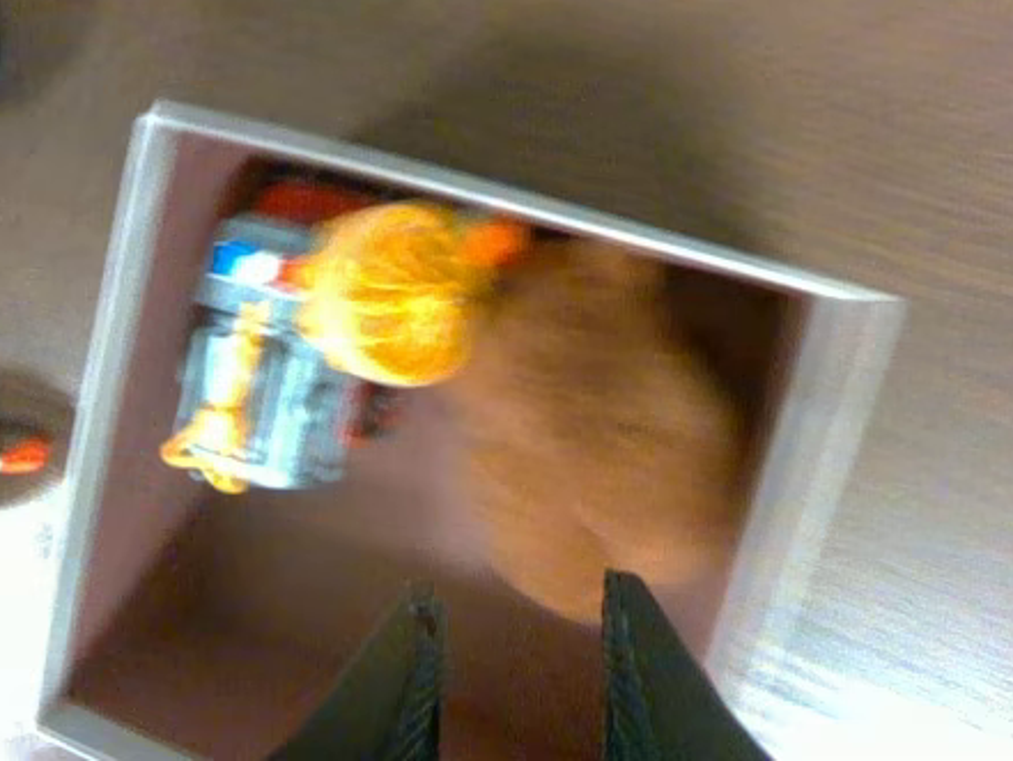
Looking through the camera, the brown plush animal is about 195 mm away.
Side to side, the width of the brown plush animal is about 74 mm.
